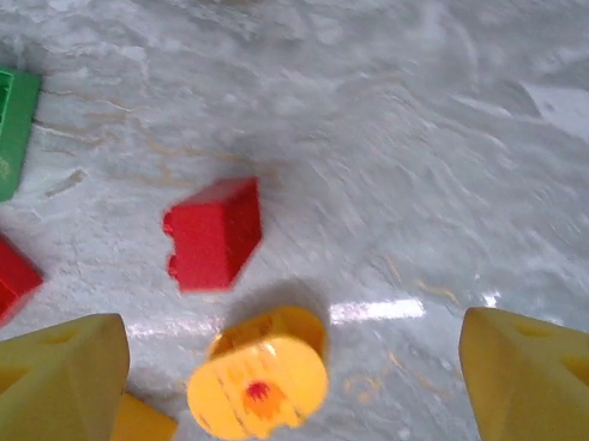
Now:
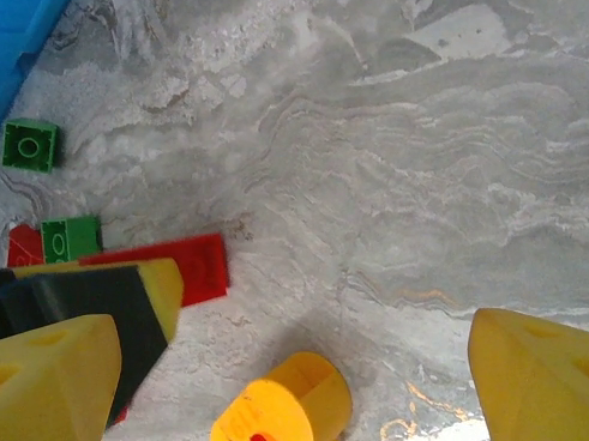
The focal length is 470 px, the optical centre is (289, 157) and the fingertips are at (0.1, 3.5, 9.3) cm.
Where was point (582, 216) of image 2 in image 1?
[578, 274]
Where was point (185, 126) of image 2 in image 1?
[238, 38]
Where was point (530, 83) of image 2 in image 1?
out of view
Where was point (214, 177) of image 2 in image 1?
[256, 111]
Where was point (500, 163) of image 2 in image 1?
[544, 217]
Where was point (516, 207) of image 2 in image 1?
[539, 253]
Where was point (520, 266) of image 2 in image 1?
[521, 294]
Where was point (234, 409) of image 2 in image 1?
[240, 357]
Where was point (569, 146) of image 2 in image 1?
out of view
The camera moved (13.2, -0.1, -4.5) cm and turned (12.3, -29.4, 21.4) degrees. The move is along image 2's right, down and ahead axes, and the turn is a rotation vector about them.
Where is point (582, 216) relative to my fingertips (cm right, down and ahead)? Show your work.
In image 1: (578, 274)
Lens distortion: small
Corrected for the turn = (578, 274) rotated by (-12.3, 29.4, -21.4) degrees = (1287, 238)
Shift in x = 1287 - 582 = 705 px
Pixels from centre = 1287 - 289 = 998 px
Depth = (focal length * move right - pixels from centre * move ahead) / shift = (470 * 13.2 - 998 * (-4.5)) / 705 = (6204 - (-4491)) / 705 = 10695 / 705 = 15.2 cm
Right of the camera = (x - centre x) * depth / focal length = (582 - 289) * 15.2 / 470 = 9.5 cm
Down from the camera = (y - centre y) * depth / focal length = (216 - 157) * 15.2 / 470 = 1.9 cm
Offset = (right, down, depth) - fingertips = (9.5, 1.9, 15.2) - (0.1, 3.5, 9.3) = (9.4, -1.6, 5.9) cm
If I closed now, would that point be between the fingertips? no
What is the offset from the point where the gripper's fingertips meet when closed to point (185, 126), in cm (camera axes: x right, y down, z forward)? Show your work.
In image 1: (238, 38)
Lens distortion: small
Corrected for the turn = (238, 38) rotated by (-12.3, 29.4, -21.4) degrees = (459, 118)
Shift in x = 459 - 185 = 274 px
Pixels from centre = 459 - 289 = 170 px
Depth = (focal length * move right - pixels from centre * move ahead) / shift = (470 * 13.2 - 170 * (-4.5)) / 274 = (6204 - (-765)) / 274 = 6969 / 274 = 25.4 cm
Right of the camera = (x - centre x) * depth / focal length = (185 - 289) * 25.4 / 470 = -5.6 cm
Down from the camera = (y - centre y) * depth / focal length = (126 - 157) * 25.4 / 470 = -1.7 cm
Offset = (right, down, depth) - fingertips = (-5.6, -1.7, 25.4) - (0.1, 3.5, 9.3) = (-5.7, -5.2, 16.1) cm
If I closed now, would that point be between the fingertips? no
